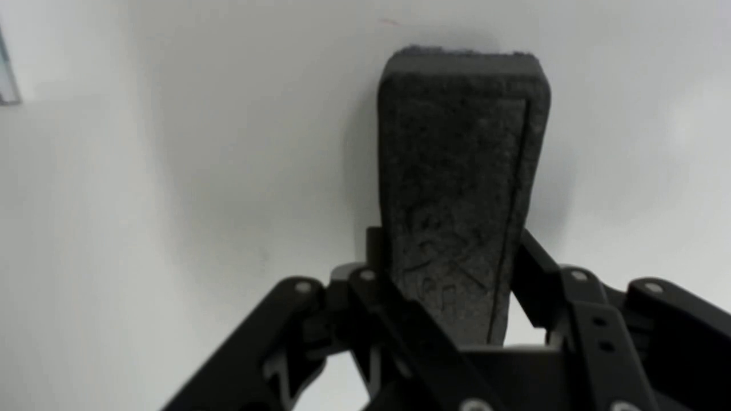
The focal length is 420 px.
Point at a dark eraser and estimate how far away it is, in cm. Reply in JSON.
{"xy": [463, 99], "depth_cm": 12.2}
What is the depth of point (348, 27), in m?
0.185
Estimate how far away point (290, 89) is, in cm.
20.4
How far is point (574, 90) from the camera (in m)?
0.173
